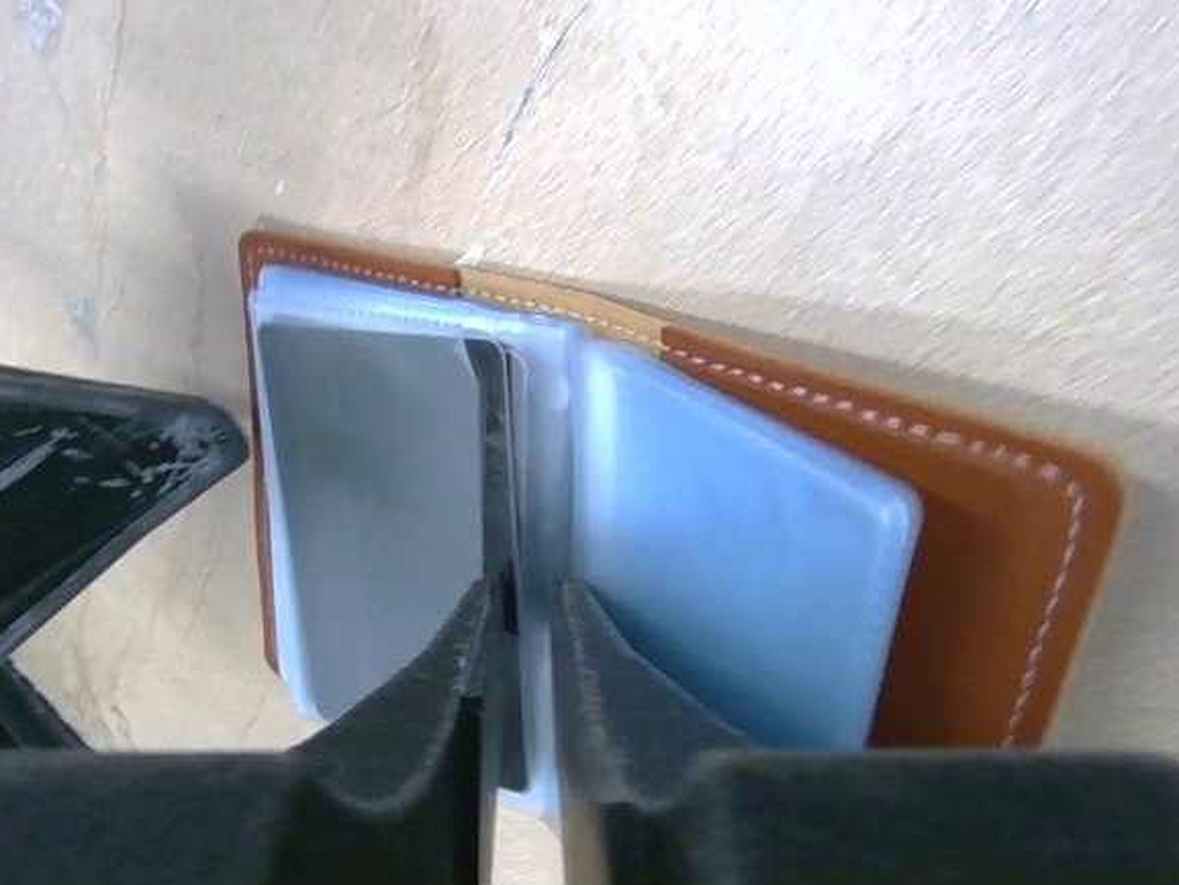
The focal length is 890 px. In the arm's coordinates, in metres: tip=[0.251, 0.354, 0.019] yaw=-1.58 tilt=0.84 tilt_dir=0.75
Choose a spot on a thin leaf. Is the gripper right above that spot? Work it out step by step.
Thin leaf: at (491, 448)
Spot straight below the gripper: (526, 595)
Error right in the image ~ -0.003 m
Error up in the image ~ 0.026 m
Image right, in the arm's axes = (cos(yaw), sin(yaw)) = (cos(-1.58), sin(-1.58)) = (-0.009, -1.000)
Image up, in the arm's axes = (-sin(yaw), cos(yaw)) = (1.000, -0.009)
Move = error right * image right + error up * image up = -0.003 * (-0.009, -1.000) + 0.026 * (1.000, -0.009) = (0.026, 0.003) m
Target = tip + move = (0.251, 0.354) + (0.026, 0.003) = (0.277, 0.357) m
Distance to move = sqrt(0.026**2 + 0.003**2) = 0.026 m
Lined up (within 0.02 m)? 0.026 >= 0.02, so no
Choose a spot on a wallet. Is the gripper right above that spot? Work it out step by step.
Wallet: at (979, 571)
Spot straight below the gripper: (526, 595)
Error right in the image ~ 0.068 m
Error up in the image ~ 0.021 m
Image right, in the arm's axes = (cos(yaw), sin(yaw)) = (cos(-1.58), sin(-1.58)) = (-0.009, -1.000)
Image up, in the arm's axes = (-sin(yaw), cos(yaw)) = (1.000, -0.009)
Move = error right * image right + error up * image up = 0.068 * (-0.009, -1.000) + 0.021 * (1.000, -0.009) = (0.020, -0.068) m
Target = tip + move = (0.251, 0.354) + (0.020, -0.068) = (0.271, 0.286) m
Distance to move = sqrt(0.020**2 + (-0.068)**2) = 0.071 m
Lined up (within 0.02 m)? 0.071 >= 0.02, so no
